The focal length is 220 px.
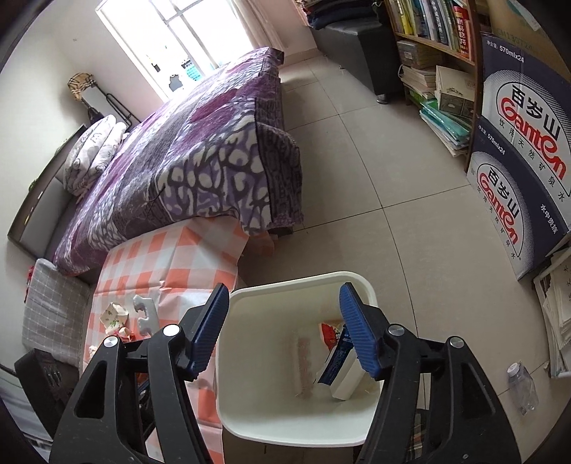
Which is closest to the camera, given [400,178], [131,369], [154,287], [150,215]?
[131,369]

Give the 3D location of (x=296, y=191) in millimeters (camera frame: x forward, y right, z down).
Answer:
(490, 25, -95)

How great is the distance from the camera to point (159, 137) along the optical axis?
67.5 centimetres

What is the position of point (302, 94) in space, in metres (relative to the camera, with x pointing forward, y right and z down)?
(1.196, 0.104, -0.883)

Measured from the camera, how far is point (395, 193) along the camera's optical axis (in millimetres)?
590

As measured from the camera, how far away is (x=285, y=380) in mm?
396

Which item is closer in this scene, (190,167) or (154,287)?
(154,287)

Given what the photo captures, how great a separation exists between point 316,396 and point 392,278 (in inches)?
12.95

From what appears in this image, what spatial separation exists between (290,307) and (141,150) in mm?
894

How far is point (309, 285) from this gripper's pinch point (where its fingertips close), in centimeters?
16.0

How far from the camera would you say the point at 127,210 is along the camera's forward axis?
519 millimetres

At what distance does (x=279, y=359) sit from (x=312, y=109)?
1120mm

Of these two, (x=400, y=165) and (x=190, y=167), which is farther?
(x=400, y=165)

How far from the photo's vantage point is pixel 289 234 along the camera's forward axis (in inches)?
26.19

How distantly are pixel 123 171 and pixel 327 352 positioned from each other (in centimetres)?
98.3

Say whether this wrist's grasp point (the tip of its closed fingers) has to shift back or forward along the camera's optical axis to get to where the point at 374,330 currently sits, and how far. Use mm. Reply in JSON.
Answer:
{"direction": "back", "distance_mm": 51}

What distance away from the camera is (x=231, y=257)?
496 millimetres

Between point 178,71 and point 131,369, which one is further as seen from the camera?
point 178,71

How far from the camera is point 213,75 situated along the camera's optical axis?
112.4 centimetres

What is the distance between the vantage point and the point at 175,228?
48.3 centimetres

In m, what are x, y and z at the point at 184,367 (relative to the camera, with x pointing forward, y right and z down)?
(0.061, -0.036, 0.047)

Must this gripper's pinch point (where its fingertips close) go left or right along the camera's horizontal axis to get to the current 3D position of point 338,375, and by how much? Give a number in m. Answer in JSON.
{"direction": "right", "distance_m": 0.107}

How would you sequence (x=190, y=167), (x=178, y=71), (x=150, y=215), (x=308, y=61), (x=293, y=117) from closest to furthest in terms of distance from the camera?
(x=190, y=167) < (x=150, y=215) < (x=293, y=117) < (x=308, y=61) < (x=178, y=71)

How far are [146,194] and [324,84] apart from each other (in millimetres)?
1262

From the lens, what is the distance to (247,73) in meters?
0.696

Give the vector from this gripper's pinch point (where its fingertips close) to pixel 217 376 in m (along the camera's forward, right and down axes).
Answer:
(0.119, -0.096, 0.162)

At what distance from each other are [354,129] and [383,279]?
638 mm
